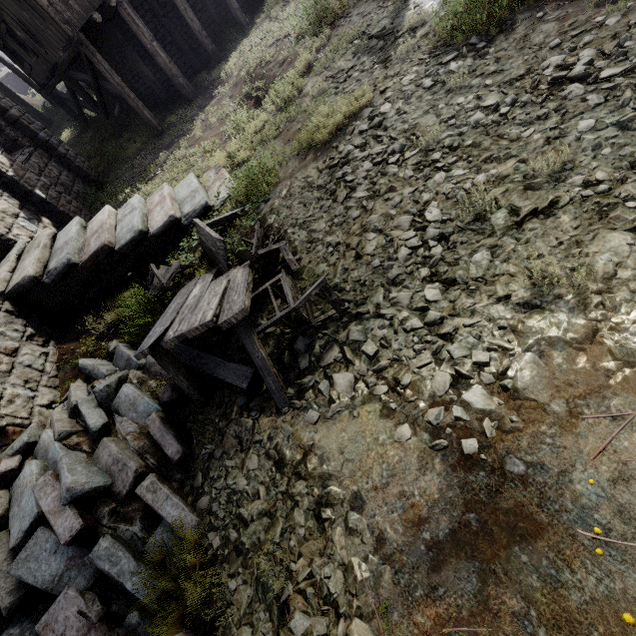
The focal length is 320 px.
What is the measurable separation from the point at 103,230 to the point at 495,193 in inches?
311

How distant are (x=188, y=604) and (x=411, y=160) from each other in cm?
572

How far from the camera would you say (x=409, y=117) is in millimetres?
5141

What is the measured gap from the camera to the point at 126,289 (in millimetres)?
7219

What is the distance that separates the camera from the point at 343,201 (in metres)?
4.97

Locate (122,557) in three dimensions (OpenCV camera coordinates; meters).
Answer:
(-2.03, 2.48, 3.31)

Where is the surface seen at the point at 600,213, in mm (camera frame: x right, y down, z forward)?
(2555, -948, 2891)

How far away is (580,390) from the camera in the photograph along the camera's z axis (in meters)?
2.36

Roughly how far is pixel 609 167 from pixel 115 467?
6.30 metres

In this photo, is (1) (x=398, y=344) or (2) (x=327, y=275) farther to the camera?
(2) (x=327, y=275)

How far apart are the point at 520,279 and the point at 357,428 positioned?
2.08 meters

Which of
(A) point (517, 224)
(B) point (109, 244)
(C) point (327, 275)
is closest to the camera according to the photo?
(A) point (517, 224)

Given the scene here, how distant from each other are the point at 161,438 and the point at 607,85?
663 centimetres

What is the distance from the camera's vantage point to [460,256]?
3.42 meters

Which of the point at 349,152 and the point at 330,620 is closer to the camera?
the point at 330,620

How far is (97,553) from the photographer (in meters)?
3.30

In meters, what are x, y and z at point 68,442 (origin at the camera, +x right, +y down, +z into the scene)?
(-3.44, 1.72, 4.40)

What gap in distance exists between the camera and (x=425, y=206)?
4031 millimetres

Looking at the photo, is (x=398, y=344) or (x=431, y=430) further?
(x=398, y=344)

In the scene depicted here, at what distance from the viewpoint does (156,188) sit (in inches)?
424

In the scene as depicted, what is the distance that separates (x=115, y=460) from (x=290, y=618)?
2.77 metres

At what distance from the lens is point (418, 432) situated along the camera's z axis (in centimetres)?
279

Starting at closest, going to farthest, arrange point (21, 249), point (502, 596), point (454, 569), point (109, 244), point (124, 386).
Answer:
point (502, 596) < point (454, 569) < point (124, 386) < point (109, 244) < point (21, 249)
